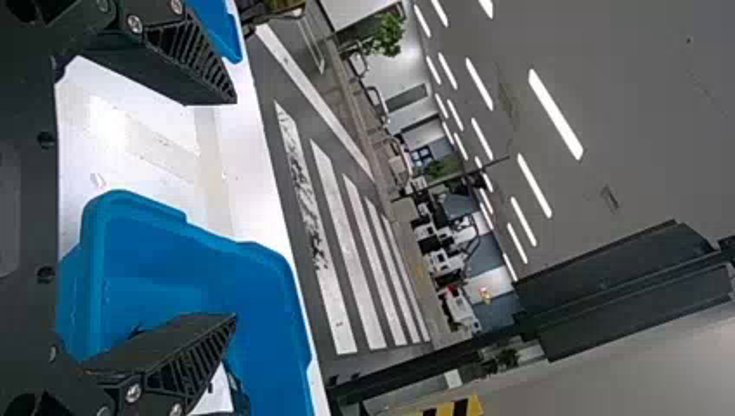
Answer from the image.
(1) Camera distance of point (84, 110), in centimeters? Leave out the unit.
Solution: 34.0
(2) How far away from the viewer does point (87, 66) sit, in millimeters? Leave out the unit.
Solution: 368
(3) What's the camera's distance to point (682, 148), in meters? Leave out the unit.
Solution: 2.703
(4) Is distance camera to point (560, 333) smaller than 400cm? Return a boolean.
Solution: true
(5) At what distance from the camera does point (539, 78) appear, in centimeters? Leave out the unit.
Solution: 458.2
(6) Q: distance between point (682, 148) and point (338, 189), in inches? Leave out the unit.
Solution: 122.3
